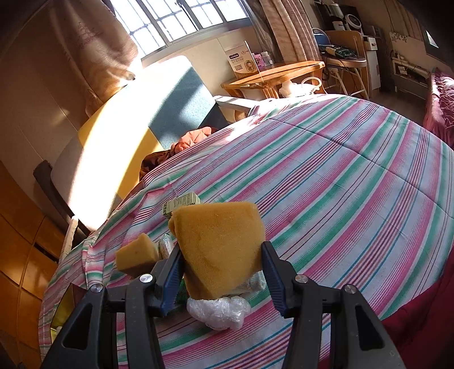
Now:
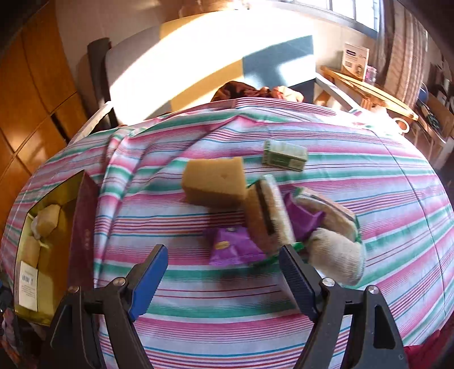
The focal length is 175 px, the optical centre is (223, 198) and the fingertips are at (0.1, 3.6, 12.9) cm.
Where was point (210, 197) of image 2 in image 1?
[137, 269]
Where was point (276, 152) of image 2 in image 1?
[170, 211]
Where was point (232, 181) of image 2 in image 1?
[141, 254]
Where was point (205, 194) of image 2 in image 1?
[133, 269]
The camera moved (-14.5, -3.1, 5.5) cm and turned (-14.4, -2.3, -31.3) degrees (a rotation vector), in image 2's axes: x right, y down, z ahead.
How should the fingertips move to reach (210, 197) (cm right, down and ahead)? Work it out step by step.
Same point in image 1: (137, 269)
Lens distortion: too large to triangulate
Estimated depth: about 21.5 cm
Right of the camera = (x - centre x) * depth / focal length = (210 - 223) * 21.5 / 175 = -1.6 cm
Down from the camera = (y - centre y) * depth / focal length = (197 - 198) * 21.5 / 175 = -0.1 cm
Offset = (right, down, depth) - fingertips = (-1.6, -0.1, 21.5) - (0.1, 3.6, 12.9) = (-1.7, -3.7, 8.6) cm
Would closing now pinch that exact spot? no
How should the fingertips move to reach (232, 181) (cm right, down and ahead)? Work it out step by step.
Same point in image 1: (141, 254)
Lens distortion: too large to triangulate
Estimated depth: about 20.8 cm
Right of the camera = (x - centre x) * depth / focal length = (232 - 223) * 20.8 / 175 = 1.1 cm
Down from the camera = (y - centre y) * depth / focal length = (181 - 198) * 20.8 / 175 = -2.0 cm
Offset = (right, down, depth) - fingertips = (1.1, -2.0, 20.8) - (0.1, 3.6, 12.9) = (1.0, -5.6, 7.9) cm
Would closing now pinch that exact spot? no
